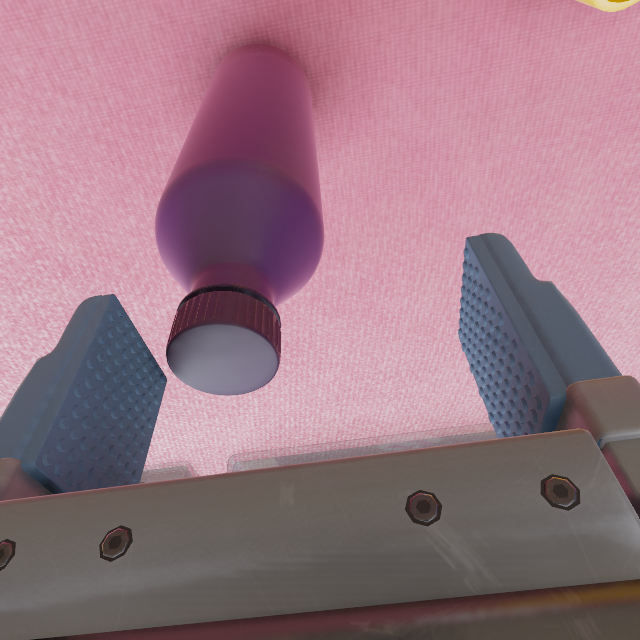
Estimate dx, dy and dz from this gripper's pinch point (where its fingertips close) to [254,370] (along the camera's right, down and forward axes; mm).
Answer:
(-14, 17, 5)

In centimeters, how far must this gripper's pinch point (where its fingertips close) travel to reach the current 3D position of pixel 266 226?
4.0

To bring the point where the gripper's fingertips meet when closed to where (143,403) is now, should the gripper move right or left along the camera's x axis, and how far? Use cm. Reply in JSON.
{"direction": "left", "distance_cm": 4.5}

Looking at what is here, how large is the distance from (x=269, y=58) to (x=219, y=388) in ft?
0.687

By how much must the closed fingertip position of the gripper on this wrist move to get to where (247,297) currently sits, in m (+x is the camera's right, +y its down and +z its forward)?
(-0.015, -0.006, 0.001)

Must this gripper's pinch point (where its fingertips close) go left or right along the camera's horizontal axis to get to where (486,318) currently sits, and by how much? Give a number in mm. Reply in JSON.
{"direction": "right", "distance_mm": 47}

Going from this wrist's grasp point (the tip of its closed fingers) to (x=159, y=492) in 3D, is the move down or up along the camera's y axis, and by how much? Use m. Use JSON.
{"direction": "down", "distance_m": 0.027}

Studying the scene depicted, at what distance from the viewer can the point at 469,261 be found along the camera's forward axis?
0.114 meters

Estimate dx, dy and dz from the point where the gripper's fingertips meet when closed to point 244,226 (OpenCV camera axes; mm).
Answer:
(-19, -31, 19)

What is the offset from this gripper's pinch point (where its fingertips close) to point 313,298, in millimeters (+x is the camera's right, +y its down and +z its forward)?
(0, -20, 304)

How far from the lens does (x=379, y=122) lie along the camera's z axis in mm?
321

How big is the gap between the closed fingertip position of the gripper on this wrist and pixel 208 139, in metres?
0.090

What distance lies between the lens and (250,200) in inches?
6.02

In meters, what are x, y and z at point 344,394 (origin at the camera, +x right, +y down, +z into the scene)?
(0.030, 0.092, 0.546)

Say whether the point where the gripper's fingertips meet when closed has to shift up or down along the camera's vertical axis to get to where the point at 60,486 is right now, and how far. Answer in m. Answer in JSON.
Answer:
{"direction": "down", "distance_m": 0.035}

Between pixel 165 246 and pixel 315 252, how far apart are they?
0.056 meters

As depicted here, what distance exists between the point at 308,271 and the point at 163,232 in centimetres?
5.6

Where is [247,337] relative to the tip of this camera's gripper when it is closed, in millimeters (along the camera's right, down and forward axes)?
(-14, 6, -5)

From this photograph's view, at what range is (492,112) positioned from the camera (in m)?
0.320

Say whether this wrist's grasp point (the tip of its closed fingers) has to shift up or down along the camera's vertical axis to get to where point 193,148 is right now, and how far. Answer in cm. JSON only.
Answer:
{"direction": "up", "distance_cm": 6.6}
